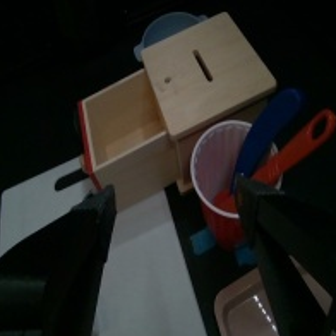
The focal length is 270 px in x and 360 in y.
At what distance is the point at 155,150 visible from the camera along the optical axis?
0.37m

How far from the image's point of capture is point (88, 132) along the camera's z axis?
15.69 inches

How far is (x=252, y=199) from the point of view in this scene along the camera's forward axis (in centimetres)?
12.4

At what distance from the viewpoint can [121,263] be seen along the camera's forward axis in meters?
0.39

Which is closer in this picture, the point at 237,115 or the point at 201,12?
the point at 237,115

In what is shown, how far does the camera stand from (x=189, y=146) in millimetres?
365

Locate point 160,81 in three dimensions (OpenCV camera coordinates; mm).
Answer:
(-11, -94, 386)

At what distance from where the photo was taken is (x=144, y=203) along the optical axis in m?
0.43

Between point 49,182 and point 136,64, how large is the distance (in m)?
0.27

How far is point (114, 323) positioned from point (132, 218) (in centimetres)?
11.7

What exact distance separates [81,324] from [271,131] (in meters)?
0.24

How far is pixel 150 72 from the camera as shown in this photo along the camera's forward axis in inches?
15.72

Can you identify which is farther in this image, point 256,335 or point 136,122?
point 136,122

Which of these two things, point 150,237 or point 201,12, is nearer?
point 150,237

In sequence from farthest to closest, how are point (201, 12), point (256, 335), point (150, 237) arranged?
point (201, 12) > point (150, 237) > point (256, 335)

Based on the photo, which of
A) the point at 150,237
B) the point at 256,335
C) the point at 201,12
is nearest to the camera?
the point at 256,335

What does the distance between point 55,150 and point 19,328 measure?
0.48 metres

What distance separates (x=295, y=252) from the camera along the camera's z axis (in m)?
0.09

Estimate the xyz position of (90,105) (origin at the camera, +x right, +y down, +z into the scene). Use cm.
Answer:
(-12.7, -7.7, 43.4)

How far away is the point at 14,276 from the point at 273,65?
561 millimetres

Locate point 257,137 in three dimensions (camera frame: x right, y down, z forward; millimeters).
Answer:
(98, -25, 296)

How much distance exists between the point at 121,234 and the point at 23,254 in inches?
13.28

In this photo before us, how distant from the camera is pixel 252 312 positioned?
0.34 metres
